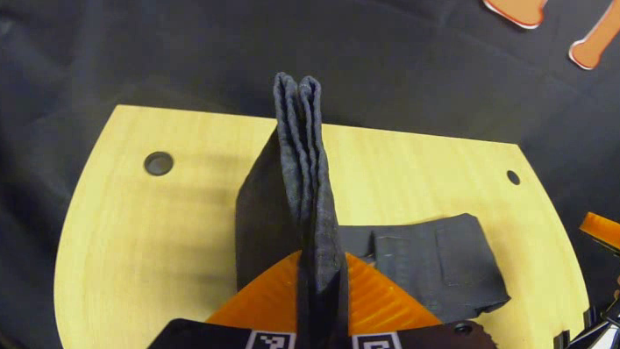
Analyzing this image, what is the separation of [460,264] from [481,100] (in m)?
0.443

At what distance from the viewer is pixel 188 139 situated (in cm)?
52.8

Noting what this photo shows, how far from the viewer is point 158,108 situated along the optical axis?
21.60 inches

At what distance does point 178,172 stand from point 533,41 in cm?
79.3

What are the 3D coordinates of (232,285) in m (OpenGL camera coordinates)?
(-0.119, -0.198, -0.395)

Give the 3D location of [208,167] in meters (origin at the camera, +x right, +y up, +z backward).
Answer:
(-0.193, 0.010, -0.510)

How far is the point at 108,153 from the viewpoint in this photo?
46.5 centimetres

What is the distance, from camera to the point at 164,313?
0.333 m

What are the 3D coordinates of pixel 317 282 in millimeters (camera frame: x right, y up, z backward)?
(3, -60, -128)

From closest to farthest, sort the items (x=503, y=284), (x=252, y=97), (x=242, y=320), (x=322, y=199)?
1. (x=242, y=320)
2. (x=322, y=199)
3. (x=503, y=284)
4. (x=252, y=97)

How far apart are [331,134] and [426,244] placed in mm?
329

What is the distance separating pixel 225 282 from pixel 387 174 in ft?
1.306

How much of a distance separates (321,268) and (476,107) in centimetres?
66.4

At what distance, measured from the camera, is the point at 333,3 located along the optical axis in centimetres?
35.0

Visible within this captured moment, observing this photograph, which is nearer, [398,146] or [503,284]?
[503,284]

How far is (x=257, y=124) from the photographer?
0.592 meters

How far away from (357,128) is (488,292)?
49.3 cm

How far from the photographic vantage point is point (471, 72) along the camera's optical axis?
48.9cm

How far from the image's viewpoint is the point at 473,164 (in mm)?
666

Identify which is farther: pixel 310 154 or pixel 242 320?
pixel 310 154

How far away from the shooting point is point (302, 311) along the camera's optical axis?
0.097 m

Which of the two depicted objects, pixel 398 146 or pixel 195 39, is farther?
pixel 398 146

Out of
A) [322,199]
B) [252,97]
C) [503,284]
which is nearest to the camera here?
[322,199]
